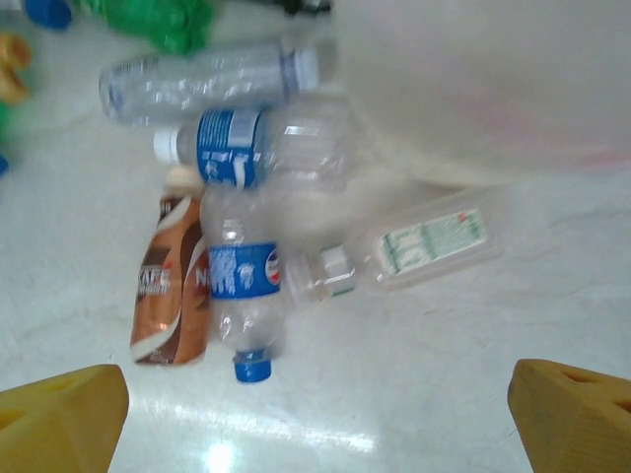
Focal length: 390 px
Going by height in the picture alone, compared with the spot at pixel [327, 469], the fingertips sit higher.
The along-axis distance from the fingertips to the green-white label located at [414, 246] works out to 182 mm.
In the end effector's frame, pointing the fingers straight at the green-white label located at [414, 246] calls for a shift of 73 mm to the right and 58 mm down.
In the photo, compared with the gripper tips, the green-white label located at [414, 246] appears higher.
